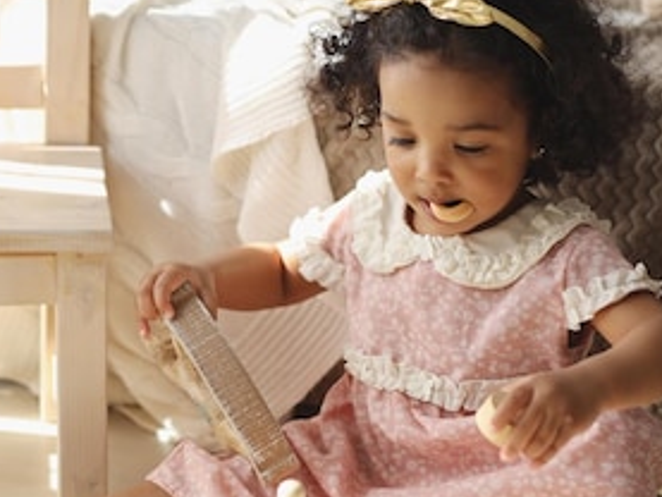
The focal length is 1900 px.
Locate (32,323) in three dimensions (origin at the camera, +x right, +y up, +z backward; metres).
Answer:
(-0.30, -0.08, -1.90)

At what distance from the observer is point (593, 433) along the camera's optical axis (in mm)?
1453

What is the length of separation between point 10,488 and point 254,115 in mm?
407

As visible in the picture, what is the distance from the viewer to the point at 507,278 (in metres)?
1.50

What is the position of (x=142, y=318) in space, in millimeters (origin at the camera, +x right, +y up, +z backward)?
(-156, -58, -1569)

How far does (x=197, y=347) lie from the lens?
150 cm

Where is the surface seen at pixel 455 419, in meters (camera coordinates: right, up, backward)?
(0.10, -0.14, -1.52)

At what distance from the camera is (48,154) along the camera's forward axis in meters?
1.75

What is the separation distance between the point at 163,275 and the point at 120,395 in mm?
390

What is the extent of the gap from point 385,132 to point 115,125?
1.38 feet

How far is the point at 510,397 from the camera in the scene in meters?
1.29

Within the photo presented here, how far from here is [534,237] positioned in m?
1.50

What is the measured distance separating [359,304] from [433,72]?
0.25m

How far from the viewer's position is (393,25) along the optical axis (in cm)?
146

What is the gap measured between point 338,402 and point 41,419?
0.40 metres

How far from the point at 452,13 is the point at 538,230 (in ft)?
0.65

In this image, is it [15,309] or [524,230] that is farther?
[15,309]

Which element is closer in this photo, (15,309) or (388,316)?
(388,316)

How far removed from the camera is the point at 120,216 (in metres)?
1.84

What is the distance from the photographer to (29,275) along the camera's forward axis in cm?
159

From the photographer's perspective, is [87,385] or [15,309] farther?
[15,309]
